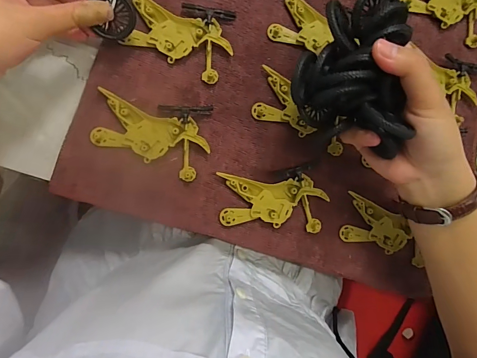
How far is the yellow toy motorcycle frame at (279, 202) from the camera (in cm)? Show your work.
Endpoints: (219, 219), (321, 222)
Actual size ≈ 9.8 cm
Size in pixels = √((321 - 219)² + (222 - 219)²) = 102 px
Focal length ≈ 330 px
Distance = focal length × actual size / size in pixels = 330 × 9.8 / 102 = 31.7 cm
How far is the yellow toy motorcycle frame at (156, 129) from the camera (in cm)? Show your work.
Endpoints: (107, 105), (209, 146)
Actual size ≈ 10.0 cm
Size in pixels = √((209 - 107)² + (146 - 105)²) = 110 px
Distance = focal length × actual size / size in pixels = 330 × 10.0 / 110 = 30.0 cm
